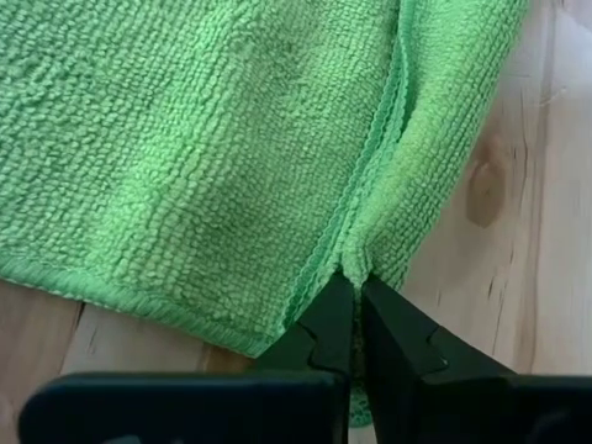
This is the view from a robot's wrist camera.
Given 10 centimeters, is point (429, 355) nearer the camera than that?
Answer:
Yes.
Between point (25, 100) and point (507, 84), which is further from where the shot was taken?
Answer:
Point (507, 84) is further away.
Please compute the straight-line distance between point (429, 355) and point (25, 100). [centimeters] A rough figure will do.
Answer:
Straight line: 10 centimeters.
